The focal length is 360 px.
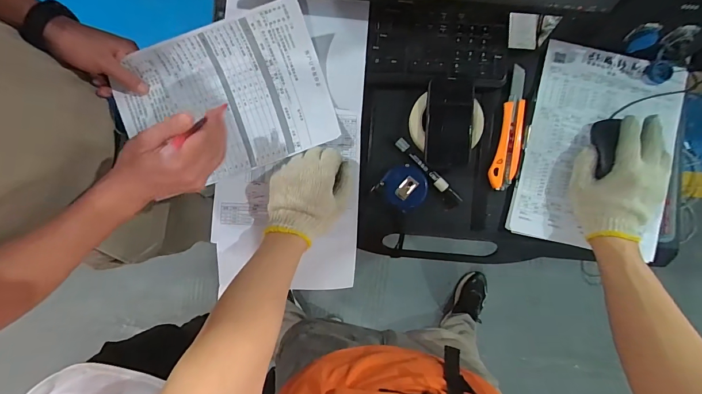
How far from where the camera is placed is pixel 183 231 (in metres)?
0.716

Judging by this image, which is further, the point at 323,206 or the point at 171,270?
the point at 171,270

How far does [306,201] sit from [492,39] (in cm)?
36.5

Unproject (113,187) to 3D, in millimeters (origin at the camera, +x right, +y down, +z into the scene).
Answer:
(-270, -11, 406)

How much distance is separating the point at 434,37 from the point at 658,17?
0.949 feet

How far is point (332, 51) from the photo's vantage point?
0.527 m

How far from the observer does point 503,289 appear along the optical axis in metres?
1.485

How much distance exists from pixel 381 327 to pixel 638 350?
3.657 ft

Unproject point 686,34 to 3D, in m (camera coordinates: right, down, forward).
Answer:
(0.454, -0.220, 0.483)

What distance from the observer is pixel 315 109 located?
531 mm

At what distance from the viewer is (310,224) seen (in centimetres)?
50.2

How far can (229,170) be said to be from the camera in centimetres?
53.7

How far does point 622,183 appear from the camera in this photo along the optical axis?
465 mm

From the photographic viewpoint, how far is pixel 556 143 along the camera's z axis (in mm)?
533

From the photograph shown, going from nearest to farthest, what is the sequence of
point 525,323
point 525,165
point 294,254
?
point 294,254
point 525,165
point 525,323

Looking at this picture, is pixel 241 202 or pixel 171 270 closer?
pixel 241 202

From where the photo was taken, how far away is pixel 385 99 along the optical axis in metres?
0.543

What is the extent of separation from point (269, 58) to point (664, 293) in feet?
1.907

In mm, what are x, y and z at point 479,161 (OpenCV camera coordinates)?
(192, -53, 534)

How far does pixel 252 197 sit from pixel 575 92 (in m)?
0.514

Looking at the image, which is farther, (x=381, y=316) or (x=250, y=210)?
(x=381, y=316)

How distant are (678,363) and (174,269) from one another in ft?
5.060

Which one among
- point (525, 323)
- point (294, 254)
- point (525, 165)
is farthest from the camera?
point (525, 323)
